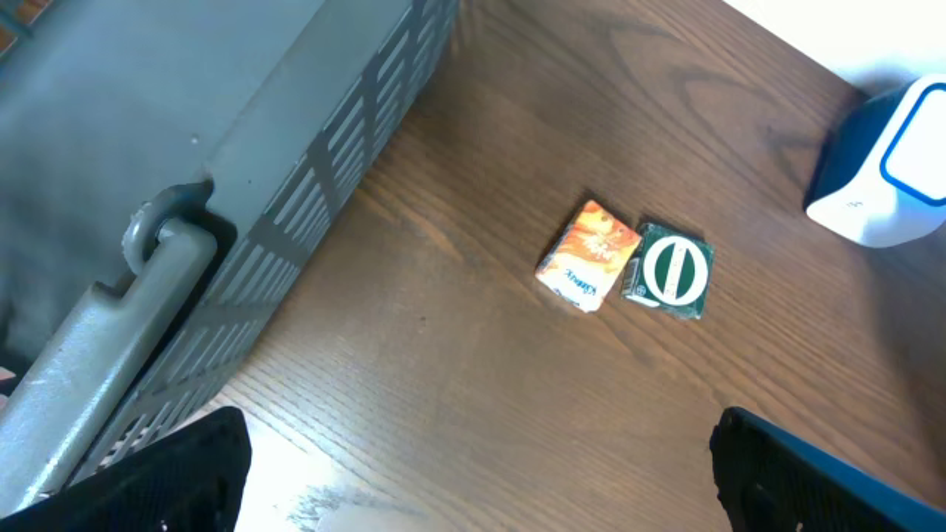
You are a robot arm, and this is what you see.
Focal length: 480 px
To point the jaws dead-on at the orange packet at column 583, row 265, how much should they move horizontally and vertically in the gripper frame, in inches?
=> 3.2 inches right; 3.5 inches down
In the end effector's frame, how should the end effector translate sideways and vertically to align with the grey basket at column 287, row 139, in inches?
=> 2.7 inches left; 1.5 inches up
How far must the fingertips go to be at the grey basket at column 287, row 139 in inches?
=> 5.2 inches
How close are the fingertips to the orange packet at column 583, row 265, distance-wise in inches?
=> 11.4 inches
